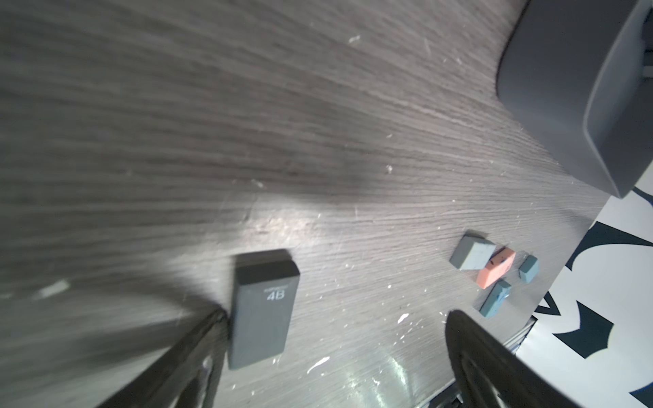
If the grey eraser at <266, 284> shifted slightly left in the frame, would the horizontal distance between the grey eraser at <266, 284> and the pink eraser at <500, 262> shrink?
no
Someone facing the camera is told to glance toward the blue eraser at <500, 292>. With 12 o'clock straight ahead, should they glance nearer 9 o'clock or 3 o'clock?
9 o'clock
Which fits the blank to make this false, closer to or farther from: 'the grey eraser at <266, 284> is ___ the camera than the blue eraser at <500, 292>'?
farther from
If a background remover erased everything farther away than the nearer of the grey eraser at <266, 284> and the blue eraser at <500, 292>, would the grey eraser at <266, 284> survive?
yes
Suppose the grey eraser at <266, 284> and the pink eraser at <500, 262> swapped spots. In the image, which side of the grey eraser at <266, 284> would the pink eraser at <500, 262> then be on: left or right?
left
